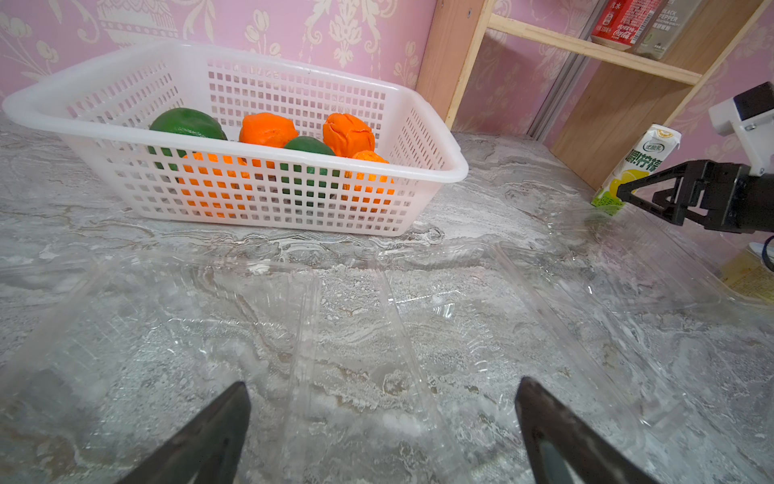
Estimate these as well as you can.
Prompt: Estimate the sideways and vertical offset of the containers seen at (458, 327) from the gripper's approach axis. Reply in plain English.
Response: Move 71 mm right and 100 mm down.

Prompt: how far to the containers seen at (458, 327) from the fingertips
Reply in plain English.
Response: About 180 mm from the containers seen at (458, 327).

